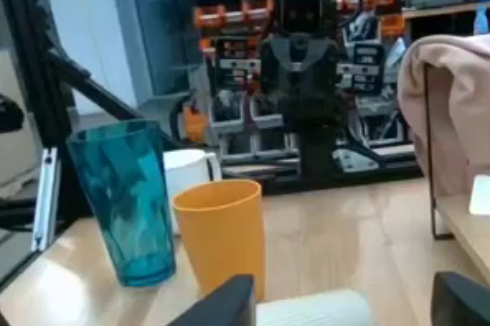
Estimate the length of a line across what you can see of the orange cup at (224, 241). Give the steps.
Real size ≈ 6.7 cm
Endpoints: (184, 244), (263, 239)
Apparent size = √((263 - 184)² + (244 - 239)²) = 79 px
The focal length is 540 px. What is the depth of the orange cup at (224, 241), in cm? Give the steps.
Depth = focal length × real size / apparent size = 540 × 6.7 / 79 = 45.8 cm
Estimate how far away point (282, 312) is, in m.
0.33
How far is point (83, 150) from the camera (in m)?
0.49
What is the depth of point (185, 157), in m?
0.65
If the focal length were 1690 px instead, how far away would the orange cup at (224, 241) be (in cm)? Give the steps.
Depth = focal length × real size / apparent size = 1690 × 6.7 / 79 = 143.3 cm
